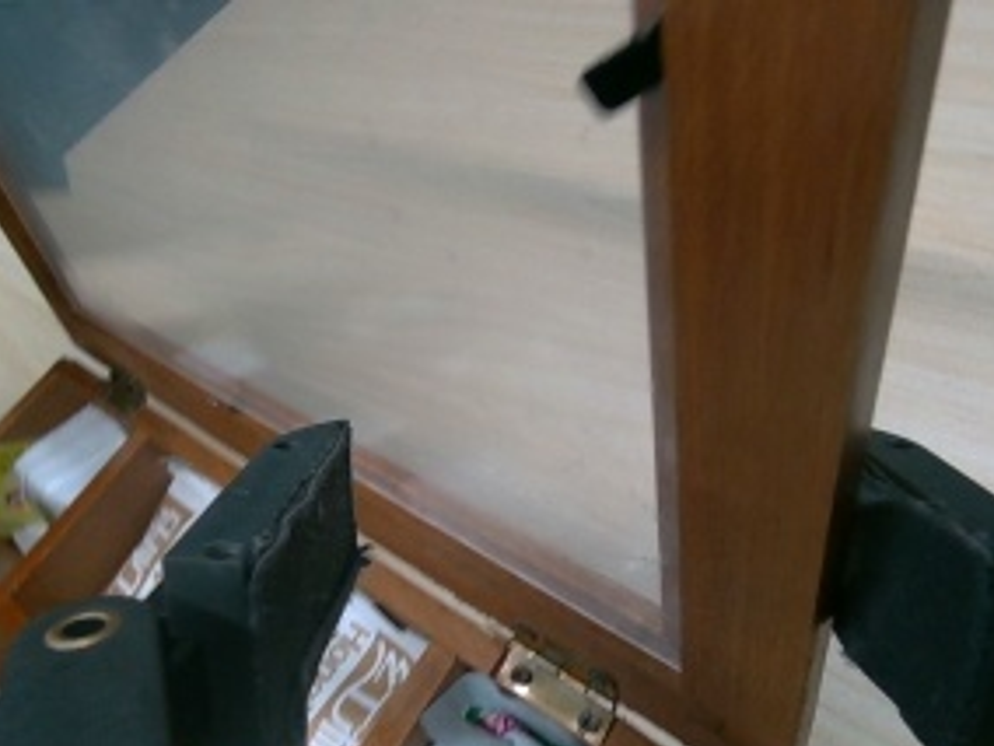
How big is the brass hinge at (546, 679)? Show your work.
True size ≈ 2.4 cm
Edges: (506, 655), (614, 720)
Size in pixels = √((614 − 506)² + (720 − 655)²) = 126 px
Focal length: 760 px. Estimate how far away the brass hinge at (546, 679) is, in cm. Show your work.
Distance = focal length × true size ÷ size in pixels = 760 × 2.4 ÷ 126 = 14.5 cm
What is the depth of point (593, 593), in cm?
13.6
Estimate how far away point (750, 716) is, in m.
0.100
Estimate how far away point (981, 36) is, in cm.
26.5
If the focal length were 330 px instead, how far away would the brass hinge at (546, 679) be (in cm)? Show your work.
Distance = focal length × true size ÷ size in pixels = 330 × 2.4 ÷ 126 = 6.3 cm
